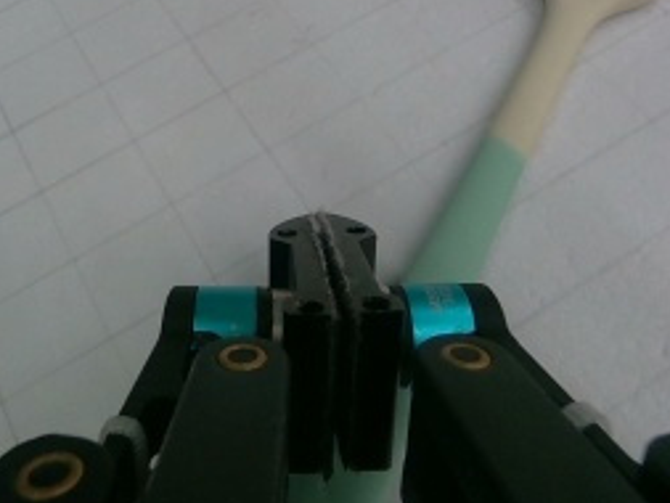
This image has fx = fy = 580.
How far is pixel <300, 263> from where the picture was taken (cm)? 8.6 centimetres
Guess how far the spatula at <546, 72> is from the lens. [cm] 13.1 centimetres
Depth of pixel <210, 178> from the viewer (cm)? 12.2 centimetres
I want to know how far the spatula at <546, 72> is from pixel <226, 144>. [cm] 7.1 centimetres
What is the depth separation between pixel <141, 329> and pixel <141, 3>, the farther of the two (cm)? 3.2 centimetres
